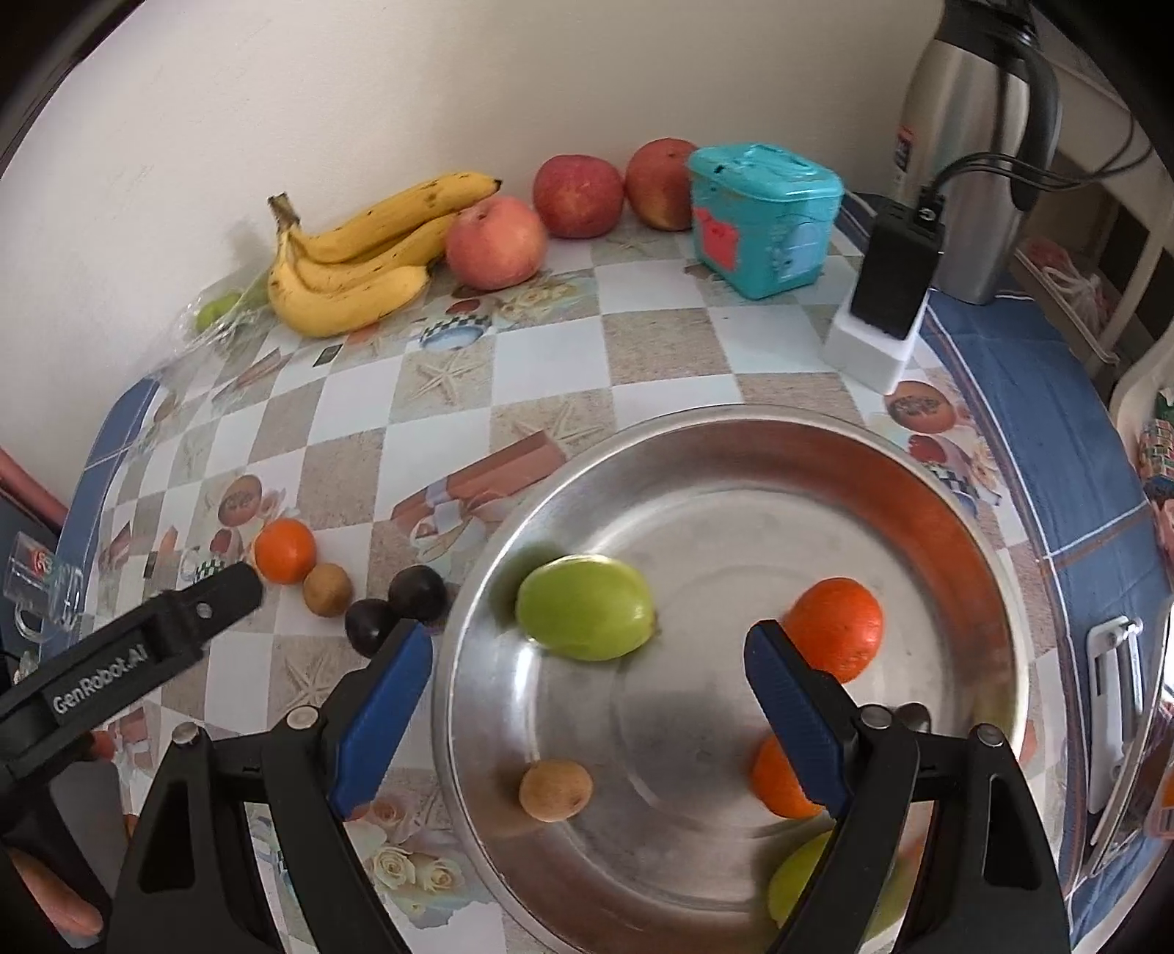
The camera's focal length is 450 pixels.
1. depth from camera for the green fruit at 588,607
[meters] Return JSON.
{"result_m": 0.15}
2. Please work out how wide the green fruit at 588,607 is. [meters] Return JSON.
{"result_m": 0.05}
3. Which sits in front relative to the camera, the small brown fruit at 556,789 or the teal box at 764,203? Return JSON.
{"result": "small brown fruit"}
